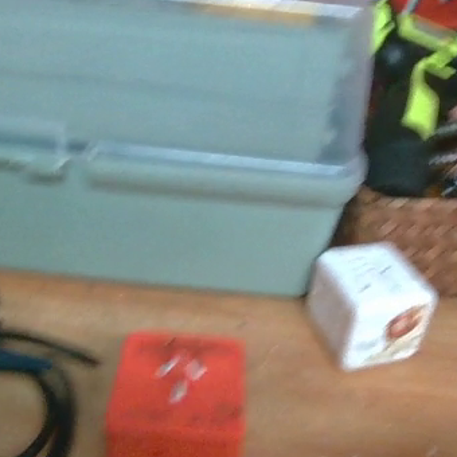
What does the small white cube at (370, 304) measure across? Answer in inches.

Approximately 3.2 inches.

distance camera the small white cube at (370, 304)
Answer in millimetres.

The camera is 306 millimetres from the small white cube at (370, 304).

